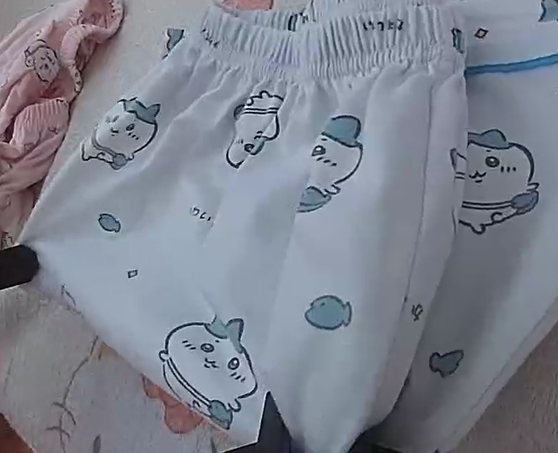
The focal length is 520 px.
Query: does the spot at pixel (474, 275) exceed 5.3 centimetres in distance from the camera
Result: Yes
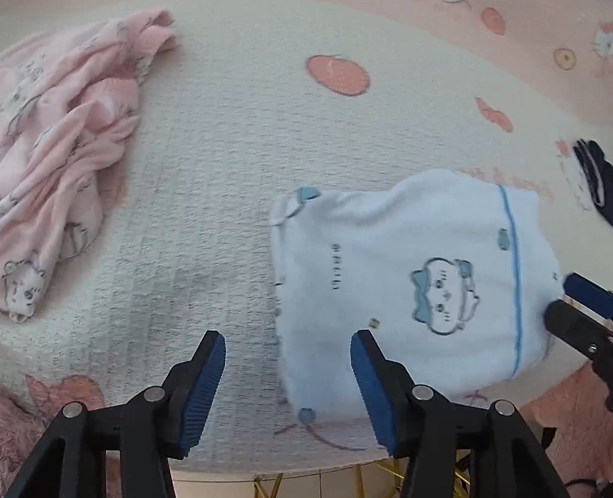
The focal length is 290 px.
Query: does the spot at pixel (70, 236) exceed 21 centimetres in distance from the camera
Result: No
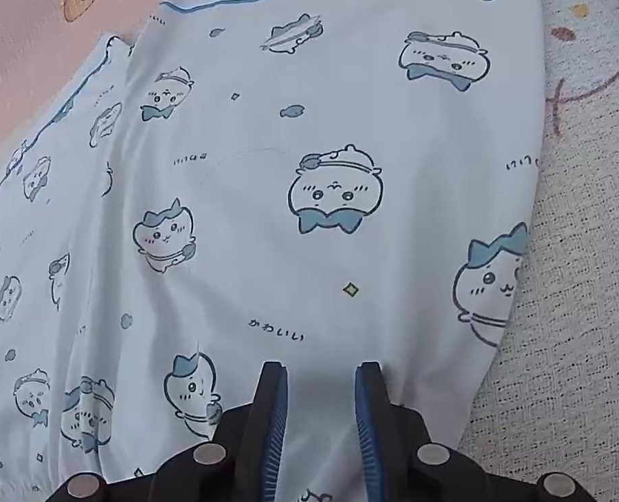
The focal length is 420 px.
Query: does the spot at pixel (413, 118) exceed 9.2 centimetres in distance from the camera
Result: Yes
